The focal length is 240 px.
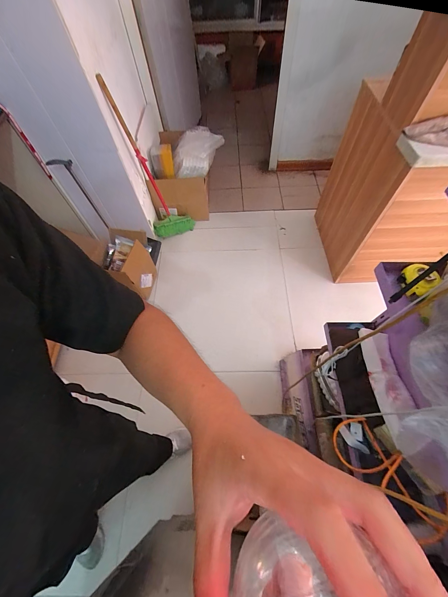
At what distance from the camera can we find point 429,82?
0.81 meters

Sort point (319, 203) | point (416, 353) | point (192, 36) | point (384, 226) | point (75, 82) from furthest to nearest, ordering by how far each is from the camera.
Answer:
point (319, 203) → point (192, 36) → point (384, 226) → point (75, 82) → point (416, 353)

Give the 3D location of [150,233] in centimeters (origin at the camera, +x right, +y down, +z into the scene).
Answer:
(-44.8, -39.9, 149.3)

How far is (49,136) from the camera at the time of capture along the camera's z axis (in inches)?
37.62

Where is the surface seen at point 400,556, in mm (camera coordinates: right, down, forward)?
(74, 108, 102)

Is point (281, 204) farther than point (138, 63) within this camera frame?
Yes

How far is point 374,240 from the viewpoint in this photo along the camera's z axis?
44.48 inches

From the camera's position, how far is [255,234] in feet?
5.32

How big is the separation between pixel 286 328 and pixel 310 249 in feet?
1.81

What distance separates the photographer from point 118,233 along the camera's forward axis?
1.26 meters

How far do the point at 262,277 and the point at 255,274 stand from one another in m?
0.05

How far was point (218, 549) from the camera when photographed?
126 mm

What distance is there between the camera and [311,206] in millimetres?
1724

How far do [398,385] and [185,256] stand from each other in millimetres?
1292

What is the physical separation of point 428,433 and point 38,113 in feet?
4.59

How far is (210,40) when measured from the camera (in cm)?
129.5

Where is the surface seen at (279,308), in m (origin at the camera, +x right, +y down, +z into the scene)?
(0.320, 0.059, 1.402)

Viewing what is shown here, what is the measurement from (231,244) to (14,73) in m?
1.15

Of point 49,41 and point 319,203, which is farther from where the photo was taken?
point 319,203

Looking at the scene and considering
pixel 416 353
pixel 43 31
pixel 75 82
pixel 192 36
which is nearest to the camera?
pixel 416 353

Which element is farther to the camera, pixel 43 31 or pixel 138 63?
pixel 138 63

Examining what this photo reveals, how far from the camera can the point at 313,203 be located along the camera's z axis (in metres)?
1.71

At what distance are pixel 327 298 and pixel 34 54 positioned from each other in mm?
1597
